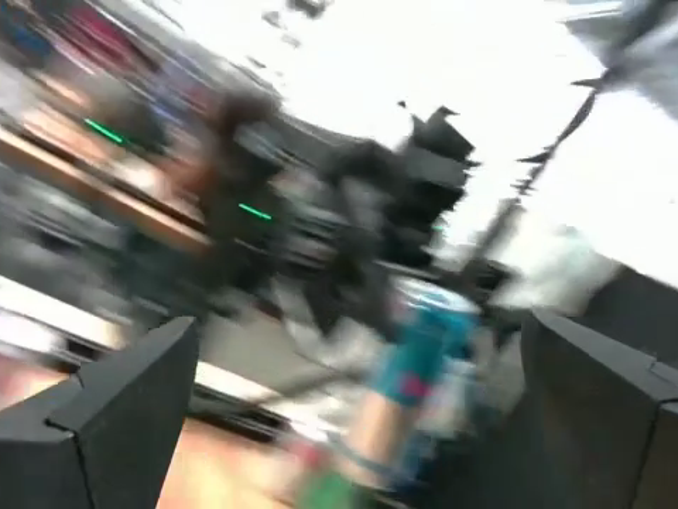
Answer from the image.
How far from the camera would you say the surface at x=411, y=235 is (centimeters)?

37.3 centimeters

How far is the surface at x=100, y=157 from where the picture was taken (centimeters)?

165.1 centimeters

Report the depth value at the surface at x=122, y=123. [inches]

72.6 inches

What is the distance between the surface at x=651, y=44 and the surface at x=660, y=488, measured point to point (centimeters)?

89.9 centimeters

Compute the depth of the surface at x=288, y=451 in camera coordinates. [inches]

26.5 inches

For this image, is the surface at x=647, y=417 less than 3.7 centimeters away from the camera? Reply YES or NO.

NO

